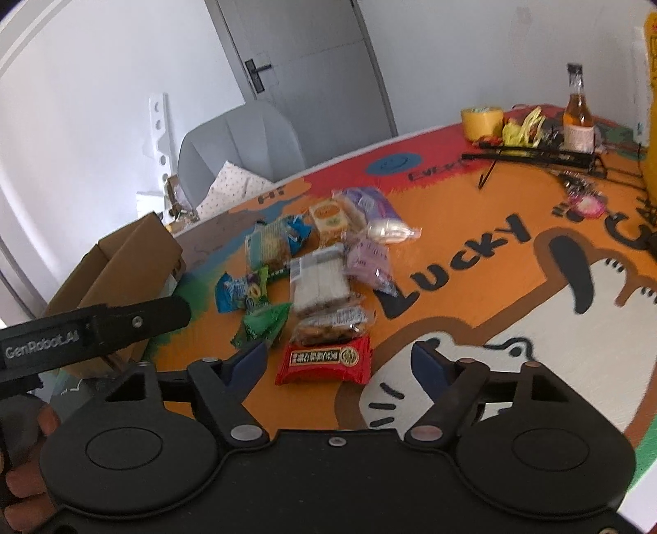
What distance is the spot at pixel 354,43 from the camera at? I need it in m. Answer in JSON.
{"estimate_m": 1.565}

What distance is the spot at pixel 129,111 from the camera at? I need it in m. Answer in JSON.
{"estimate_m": 1.443}

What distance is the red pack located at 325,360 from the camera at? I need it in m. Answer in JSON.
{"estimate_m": 0.204}

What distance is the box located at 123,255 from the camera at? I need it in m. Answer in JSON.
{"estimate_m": 0.290}

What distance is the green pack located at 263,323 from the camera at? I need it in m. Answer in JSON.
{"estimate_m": 0.230}

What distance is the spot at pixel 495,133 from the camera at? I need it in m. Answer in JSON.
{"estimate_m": 0.433}

